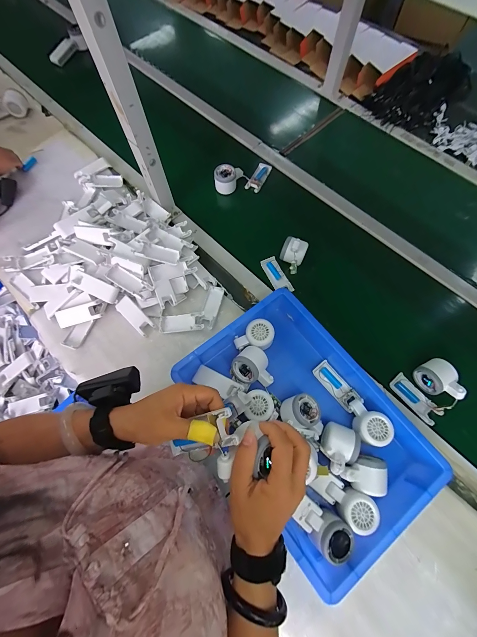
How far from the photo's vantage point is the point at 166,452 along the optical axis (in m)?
0.44

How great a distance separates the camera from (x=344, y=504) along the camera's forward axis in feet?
1.45

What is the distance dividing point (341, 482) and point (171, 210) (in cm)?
72.3

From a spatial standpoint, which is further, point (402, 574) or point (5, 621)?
point (402, 574)

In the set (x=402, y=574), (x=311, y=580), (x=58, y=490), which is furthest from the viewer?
(x=402, y=574)

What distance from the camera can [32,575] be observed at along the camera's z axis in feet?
0.55

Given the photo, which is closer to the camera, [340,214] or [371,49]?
[340,214]

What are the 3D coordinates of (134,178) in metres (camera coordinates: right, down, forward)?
(-0.295, -0.396, 0.748)

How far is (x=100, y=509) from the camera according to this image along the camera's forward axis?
24.0cm

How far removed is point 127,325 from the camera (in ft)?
1.97

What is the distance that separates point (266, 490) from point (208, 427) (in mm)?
84

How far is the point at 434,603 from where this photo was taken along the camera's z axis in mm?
421

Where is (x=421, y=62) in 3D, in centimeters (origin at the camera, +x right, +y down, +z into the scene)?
(60.2, -84.4, 87.2)

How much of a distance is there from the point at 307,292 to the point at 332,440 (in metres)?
0.50

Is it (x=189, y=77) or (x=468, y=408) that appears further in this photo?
(x=189, y=77)

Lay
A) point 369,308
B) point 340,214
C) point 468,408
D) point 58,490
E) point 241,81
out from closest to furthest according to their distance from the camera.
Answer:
point 58,490, point 468,408, point 340,214, point 369,308, point 241,81

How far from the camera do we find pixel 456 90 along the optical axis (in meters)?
0.86

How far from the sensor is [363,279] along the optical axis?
80.2cm

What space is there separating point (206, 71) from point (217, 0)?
0.21 metres

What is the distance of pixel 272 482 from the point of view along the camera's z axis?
26.4 cm

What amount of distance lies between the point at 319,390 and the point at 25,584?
48.0cm

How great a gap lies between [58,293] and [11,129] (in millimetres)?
681

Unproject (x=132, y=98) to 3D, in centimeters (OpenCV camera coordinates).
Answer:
(-18.9, -39.1, 47.0)
